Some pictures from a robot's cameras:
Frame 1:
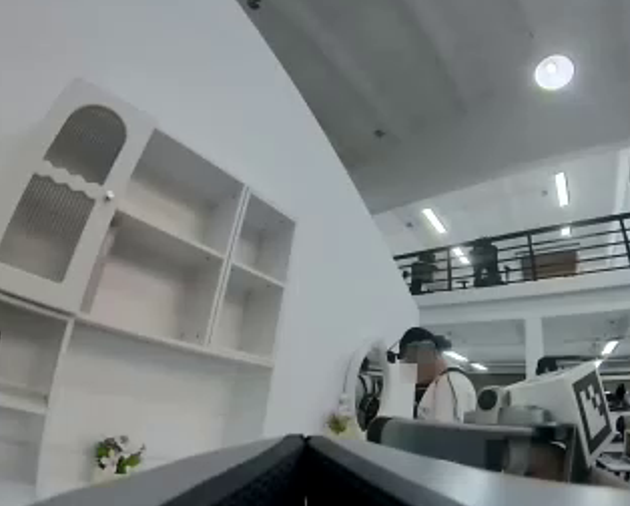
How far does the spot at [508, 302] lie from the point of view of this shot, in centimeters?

Around 384 centimeters

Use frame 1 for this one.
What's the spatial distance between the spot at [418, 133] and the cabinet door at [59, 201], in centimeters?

Around 583 centimeters

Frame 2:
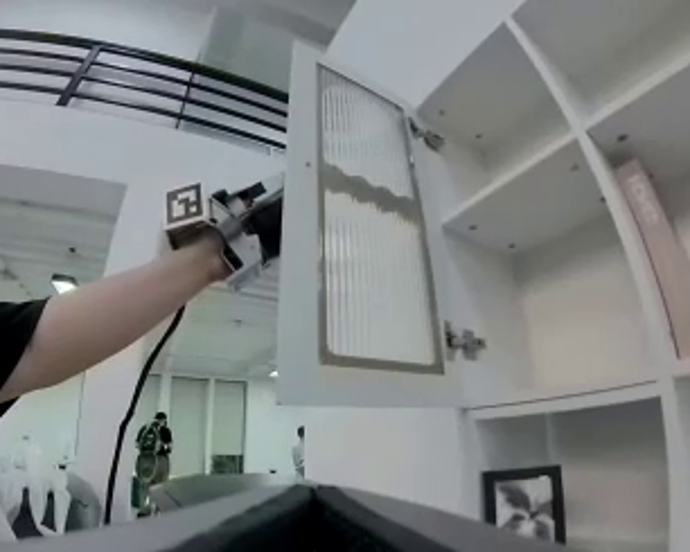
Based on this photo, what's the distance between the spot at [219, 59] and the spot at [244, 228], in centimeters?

Around 376 centimeters

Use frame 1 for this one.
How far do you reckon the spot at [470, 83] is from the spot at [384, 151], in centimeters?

Around 206 centimeters

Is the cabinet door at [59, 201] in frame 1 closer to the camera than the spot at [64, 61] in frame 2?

Yes

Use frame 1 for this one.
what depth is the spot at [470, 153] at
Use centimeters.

Around 523 centimeters

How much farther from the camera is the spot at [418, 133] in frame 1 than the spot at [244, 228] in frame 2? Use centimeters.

499 centimeters

